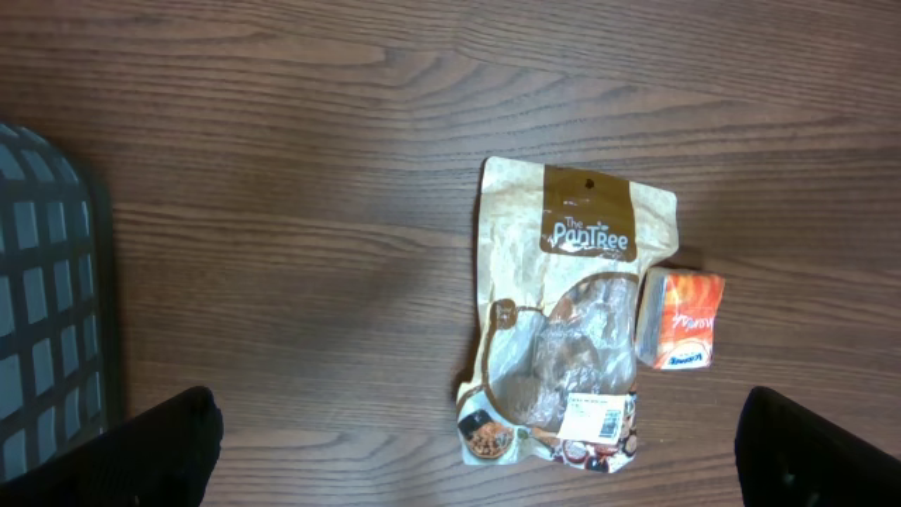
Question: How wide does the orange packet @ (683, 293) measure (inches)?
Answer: 2.1 inches.

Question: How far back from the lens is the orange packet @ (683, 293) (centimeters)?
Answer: 33.3 centimeters.

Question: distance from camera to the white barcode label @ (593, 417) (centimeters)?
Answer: 33.6 centimeters.

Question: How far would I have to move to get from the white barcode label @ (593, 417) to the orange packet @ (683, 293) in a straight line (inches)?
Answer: 4.4 inches.

